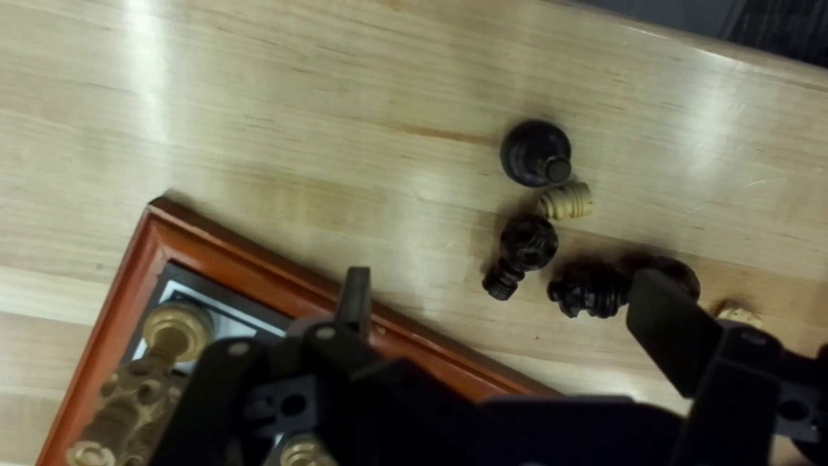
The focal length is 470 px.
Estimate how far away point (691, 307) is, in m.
0.129
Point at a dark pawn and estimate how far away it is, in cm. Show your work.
Position in the image: (527, 237)
Endpoints: (483, 287), (548, 222)
Apparent size = √((548 − 483)² + (287 − 222)²) = 92 px
Actual size ≈ 4.7 cm
Depth = focal length × actual size ÷ apparent size = 470 × 4.7 ÷ 92 = 24.0 cm
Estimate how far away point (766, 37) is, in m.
1.205
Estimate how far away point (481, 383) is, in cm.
25.9
